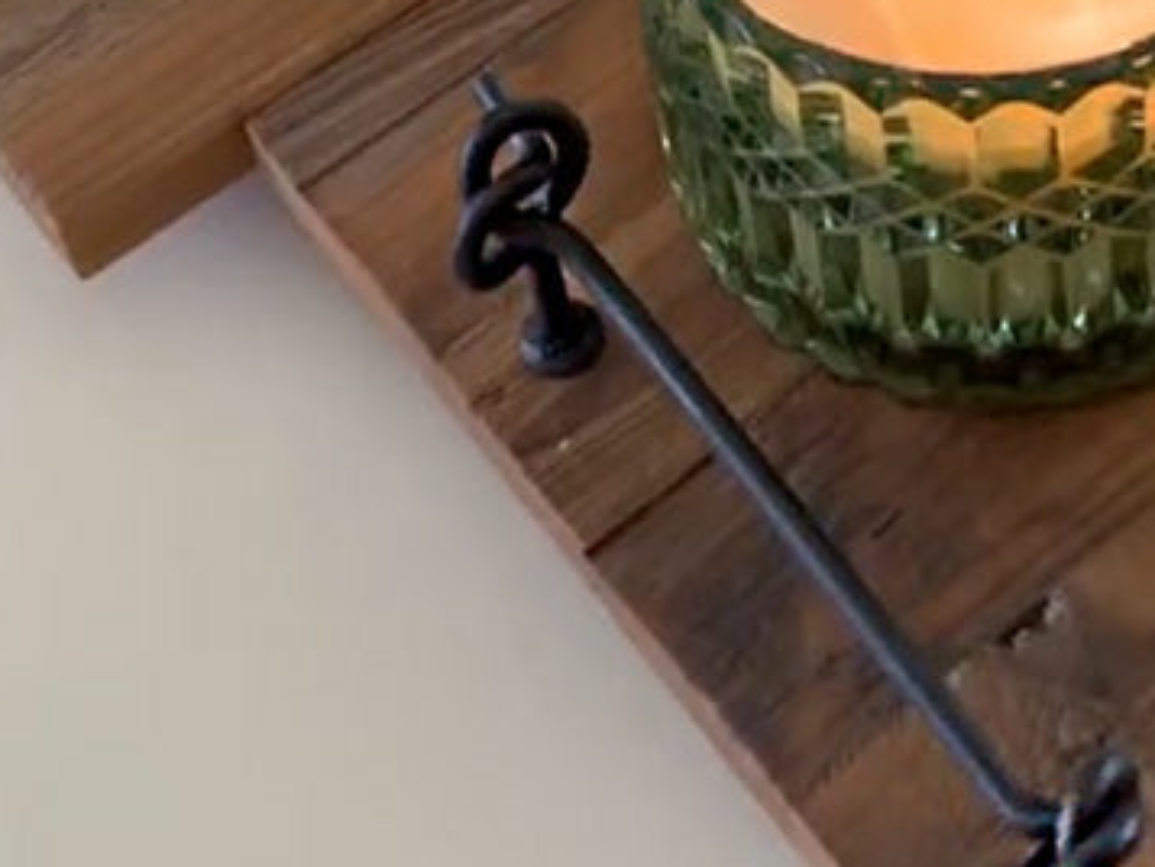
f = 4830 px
Depth to the black metal handle at pixel (571, 341), please. Measure in mm.
=> 709 mm.
Estimate the distance between the camera and the candle holder rim at pixel (1072, 69). Measure in mm.
=> 635 mm.
please estimate depth for the twisted iron knot at pixel (525, 218)
Measure in mm.
=> 681 mm.
How far is the green glass candle holder at pixel (1030, 156) located from the black metal handle at pixel (571, 341)? Measure in mm.
=> 91 mm.
